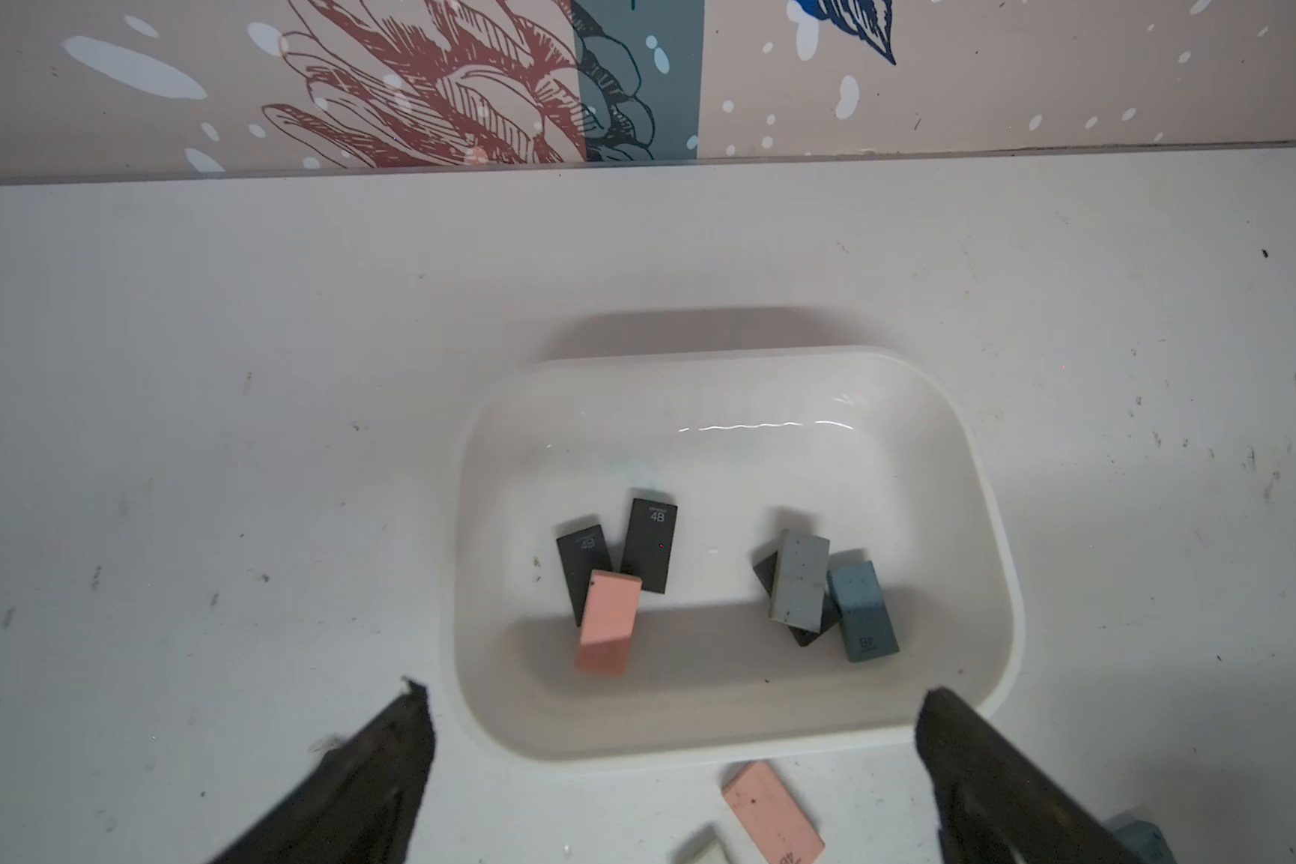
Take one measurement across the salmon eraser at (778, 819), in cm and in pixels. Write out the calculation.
Actual span ≈ 2.5 cm
Opposite edges: (751, 838), (798, 806)
Span in pixels = √((798 - 751)² + (838 - 806)²) = 57 px
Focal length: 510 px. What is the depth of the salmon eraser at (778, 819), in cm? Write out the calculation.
Distance from the camera = focal length · actual span / span in pixels = 510 · 2.5 / 57 = 22.4 cm
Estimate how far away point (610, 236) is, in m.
0.351
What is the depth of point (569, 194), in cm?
36.2
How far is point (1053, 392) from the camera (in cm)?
32.7
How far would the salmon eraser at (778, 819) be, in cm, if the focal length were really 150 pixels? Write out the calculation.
Distance from the camera = focal length · actual span / span in pixels = 150 · 2.5 / 57 = 6.6 cm
